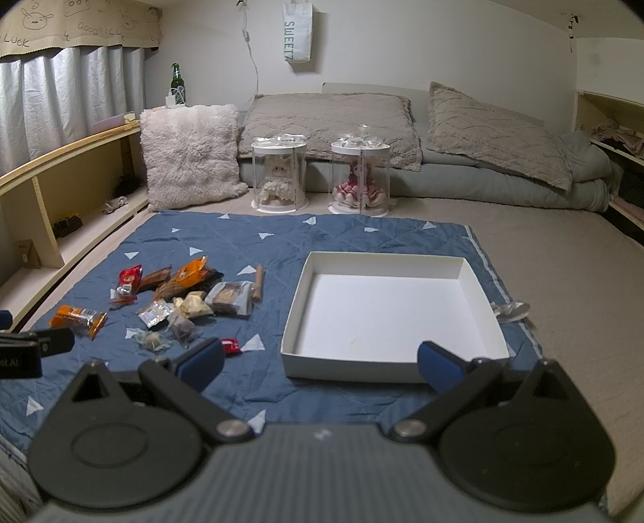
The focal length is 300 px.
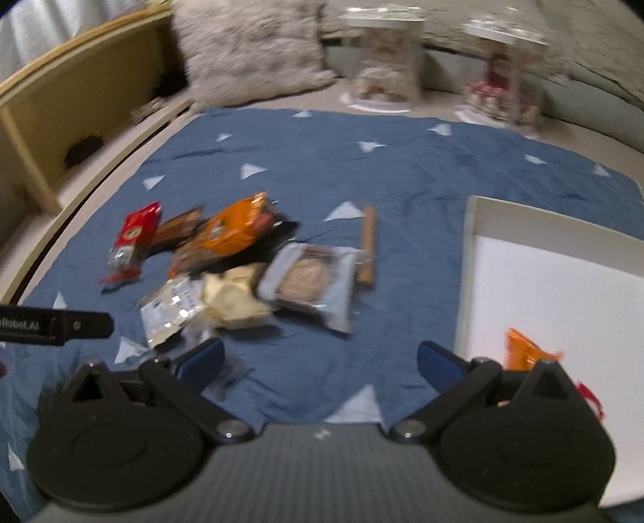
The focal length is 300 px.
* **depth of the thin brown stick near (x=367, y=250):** 299 mm
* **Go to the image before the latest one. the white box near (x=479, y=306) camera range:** 475 mm
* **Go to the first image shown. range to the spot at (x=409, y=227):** 789 mm
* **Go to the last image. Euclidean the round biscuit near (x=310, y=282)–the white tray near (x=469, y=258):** 154 mm
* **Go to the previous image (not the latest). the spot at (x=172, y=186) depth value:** 869 mm
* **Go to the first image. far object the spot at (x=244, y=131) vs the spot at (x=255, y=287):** The spot at (x=244, y=131)
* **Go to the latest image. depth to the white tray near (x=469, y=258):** 265 mm
